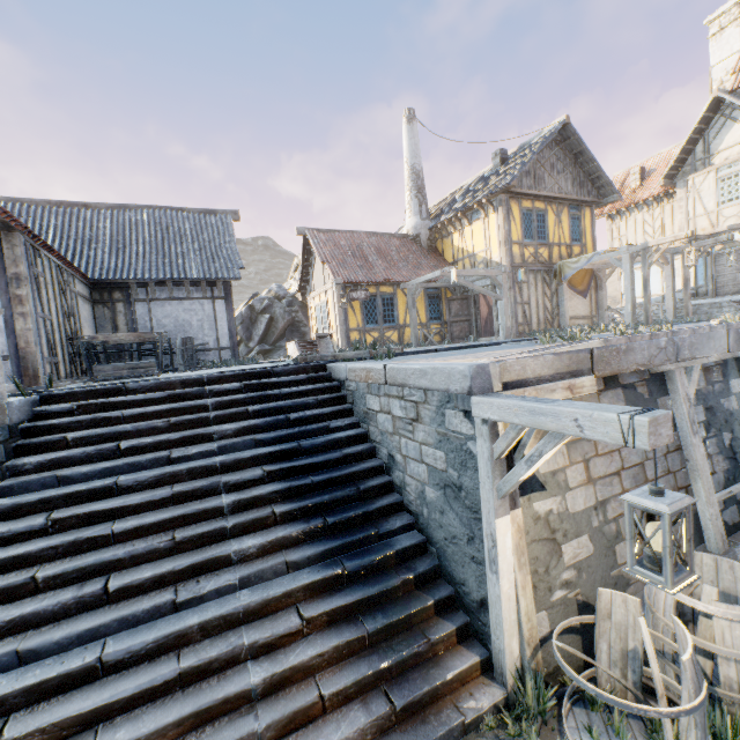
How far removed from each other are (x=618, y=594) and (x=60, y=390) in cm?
745

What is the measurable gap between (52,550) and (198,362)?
9229mm

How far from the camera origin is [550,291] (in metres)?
16.4

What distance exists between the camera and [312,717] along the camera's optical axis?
3221 mm

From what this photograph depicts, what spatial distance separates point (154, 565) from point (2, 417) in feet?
8.21

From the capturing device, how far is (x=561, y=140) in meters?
16.1

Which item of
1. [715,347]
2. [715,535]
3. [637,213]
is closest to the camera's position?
[715,535]

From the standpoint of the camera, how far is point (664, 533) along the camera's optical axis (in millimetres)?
2225

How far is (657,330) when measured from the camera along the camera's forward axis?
5.73 m

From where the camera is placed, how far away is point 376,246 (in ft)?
58.0

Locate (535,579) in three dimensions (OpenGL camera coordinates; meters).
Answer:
(1.68, -2.13, -3.75)

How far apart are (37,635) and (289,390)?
399 centimetres

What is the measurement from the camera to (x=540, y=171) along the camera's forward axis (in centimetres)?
1562

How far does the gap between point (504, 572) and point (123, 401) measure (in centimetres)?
554

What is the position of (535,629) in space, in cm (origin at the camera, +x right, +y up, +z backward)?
(160, -251, -357)

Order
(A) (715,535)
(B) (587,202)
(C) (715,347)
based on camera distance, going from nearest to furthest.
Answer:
(A) (715,535) < (C) (715,347) < (B) (587,202)

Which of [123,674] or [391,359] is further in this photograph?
[391,359]

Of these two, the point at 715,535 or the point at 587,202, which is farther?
the point at 587,202

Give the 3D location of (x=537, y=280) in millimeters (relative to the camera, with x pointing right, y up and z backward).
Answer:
(7246, 3886, -16047)

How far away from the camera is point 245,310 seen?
2331cm

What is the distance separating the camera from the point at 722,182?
16906 mm

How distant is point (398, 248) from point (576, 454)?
15609mm

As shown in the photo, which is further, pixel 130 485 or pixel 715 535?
pixel 715 535
